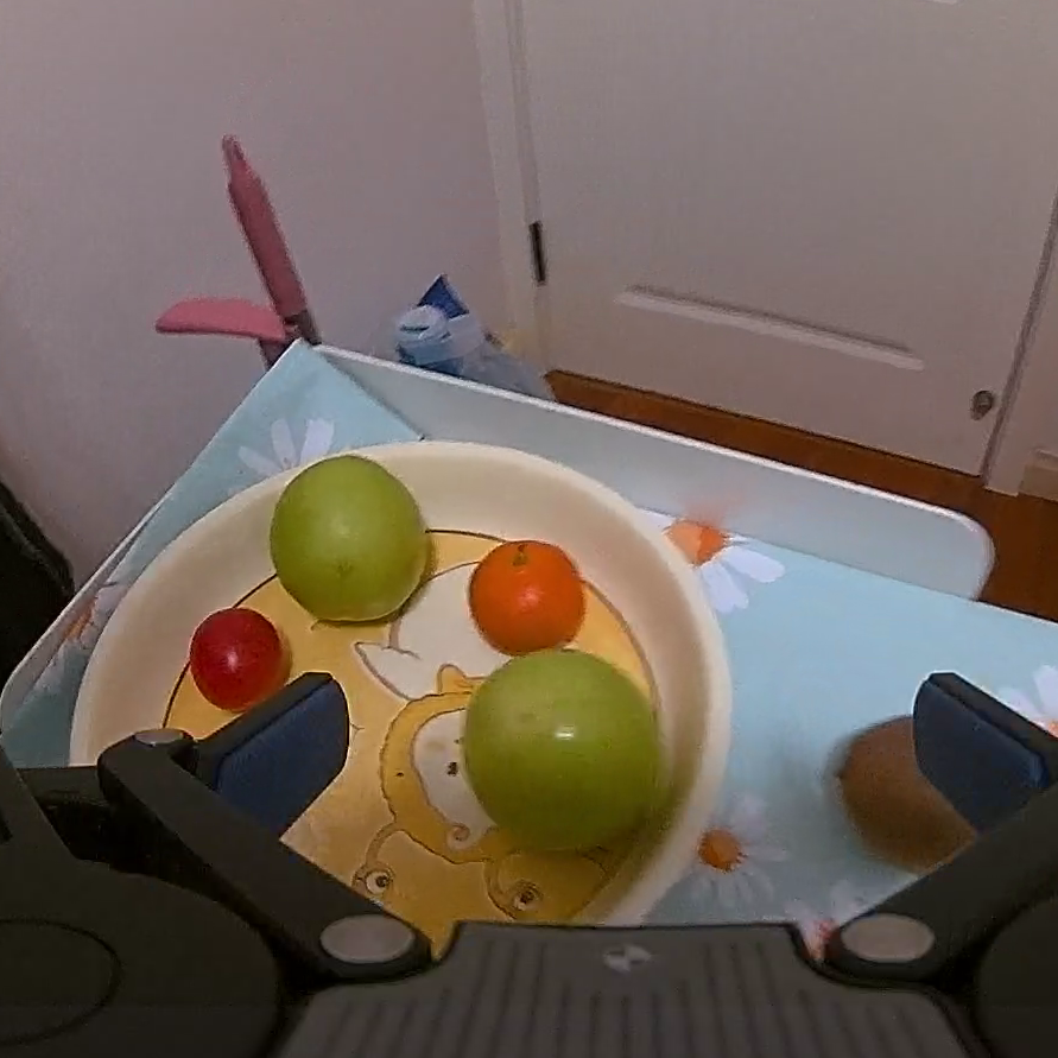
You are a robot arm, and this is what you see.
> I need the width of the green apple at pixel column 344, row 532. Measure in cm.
5.4 cm
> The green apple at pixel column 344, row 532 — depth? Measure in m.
0.263 m
